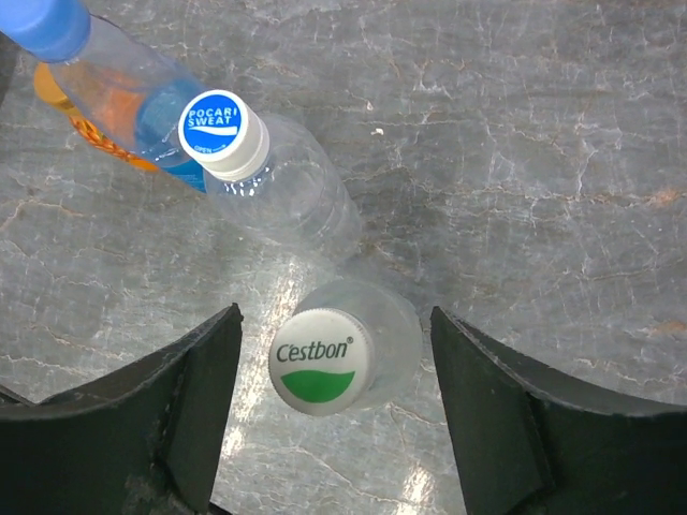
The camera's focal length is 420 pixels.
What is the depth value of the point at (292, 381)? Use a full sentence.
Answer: The camera depth at the point at (292, 381) is 12.5 centimeters.
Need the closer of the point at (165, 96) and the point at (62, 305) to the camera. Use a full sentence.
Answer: Out of the point at (165, 96) and the point at (62, 305), closest to the camera is the point at (165, 96).
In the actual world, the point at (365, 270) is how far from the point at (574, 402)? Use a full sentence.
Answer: The segment joining the point at (365, 270) and the point at (574, 402) has a length of 28.8 centimeters.
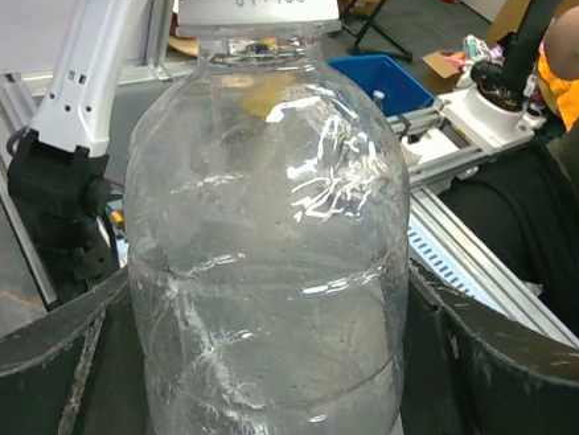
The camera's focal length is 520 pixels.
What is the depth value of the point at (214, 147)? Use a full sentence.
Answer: The camera depth at the point at (214, 147) is 8.8 centimeters.
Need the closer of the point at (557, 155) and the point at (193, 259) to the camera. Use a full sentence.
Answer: Out of the point at (557, 155) and the point at (193, 259), closest to the camera is the point at (193, 259).
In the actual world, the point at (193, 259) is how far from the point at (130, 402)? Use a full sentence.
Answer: The segment joining the point at (193, 259) and the point at (130, 402) has a length of 3.0 centimeters.
